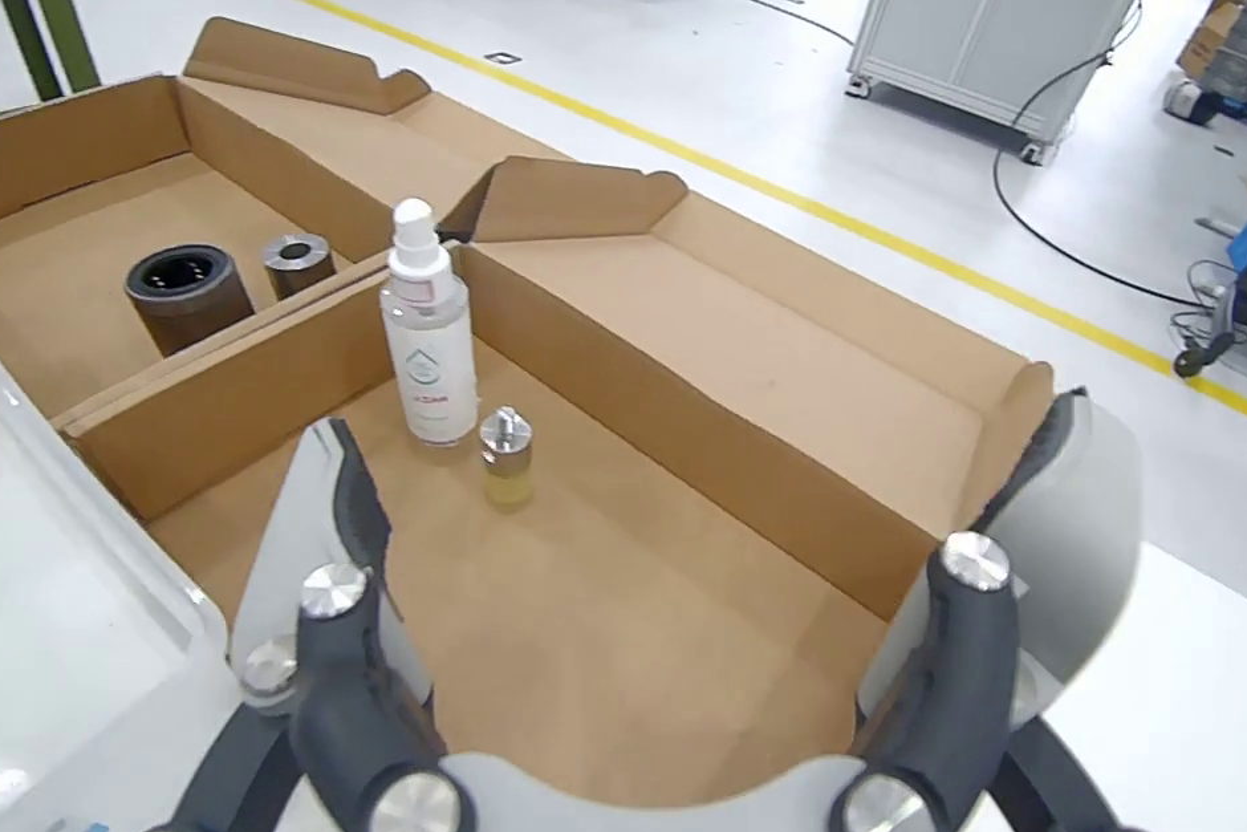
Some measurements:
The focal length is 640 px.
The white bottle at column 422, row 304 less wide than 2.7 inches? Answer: yes
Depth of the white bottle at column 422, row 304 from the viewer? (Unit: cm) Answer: 29.2 centimetres
